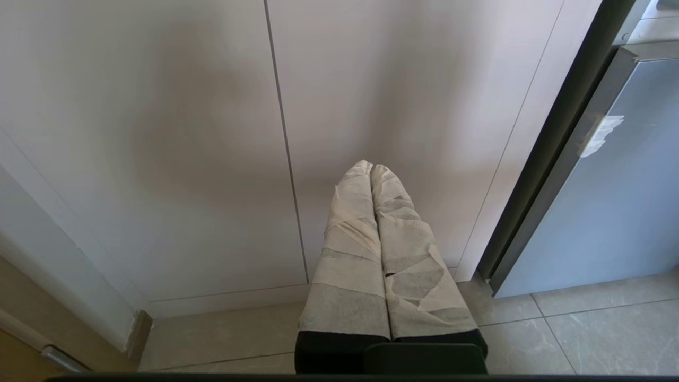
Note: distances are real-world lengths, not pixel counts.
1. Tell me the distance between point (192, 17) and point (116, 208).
roughly 0.425 metres
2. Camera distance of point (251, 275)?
roughly 0.942 metres
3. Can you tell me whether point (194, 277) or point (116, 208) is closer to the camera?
point (116, 208)
